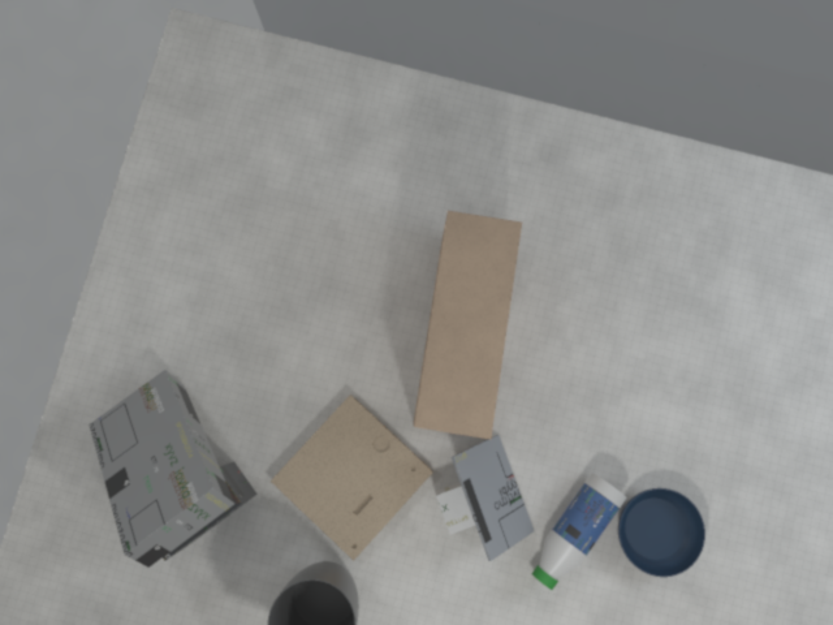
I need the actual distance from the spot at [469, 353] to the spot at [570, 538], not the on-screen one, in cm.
25.7 centimetres
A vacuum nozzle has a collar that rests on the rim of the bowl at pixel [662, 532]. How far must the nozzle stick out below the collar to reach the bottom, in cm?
2.5 centimetres
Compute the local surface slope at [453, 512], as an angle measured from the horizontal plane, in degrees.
0°
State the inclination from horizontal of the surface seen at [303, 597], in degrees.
0°
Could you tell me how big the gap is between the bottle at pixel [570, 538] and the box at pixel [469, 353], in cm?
13.4 centimetres
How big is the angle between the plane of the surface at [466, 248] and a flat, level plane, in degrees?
0°
